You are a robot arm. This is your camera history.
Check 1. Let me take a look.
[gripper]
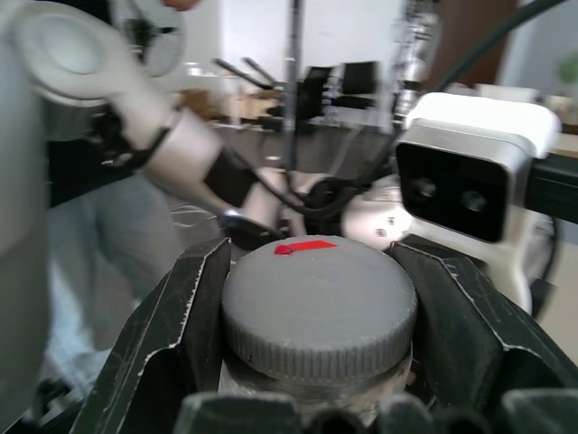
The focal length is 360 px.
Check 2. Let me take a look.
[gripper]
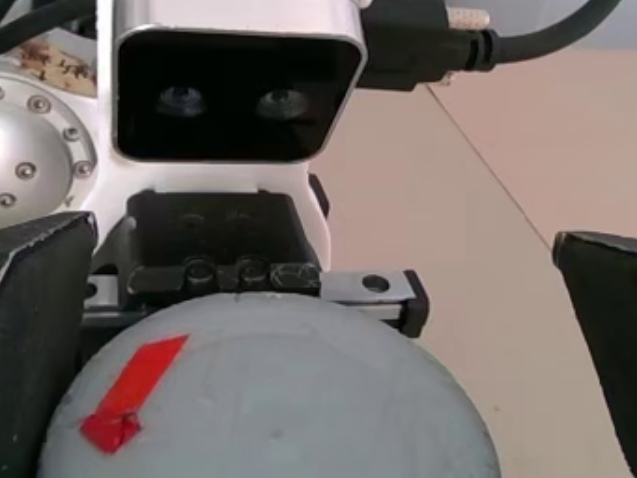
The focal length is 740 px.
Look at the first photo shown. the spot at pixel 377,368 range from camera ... 7cm
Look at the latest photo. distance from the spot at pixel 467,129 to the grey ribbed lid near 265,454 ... 53cm
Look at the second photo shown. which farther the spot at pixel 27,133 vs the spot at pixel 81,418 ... the spot at pixel 27,133
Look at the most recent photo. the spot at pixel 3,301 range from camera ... 7cm
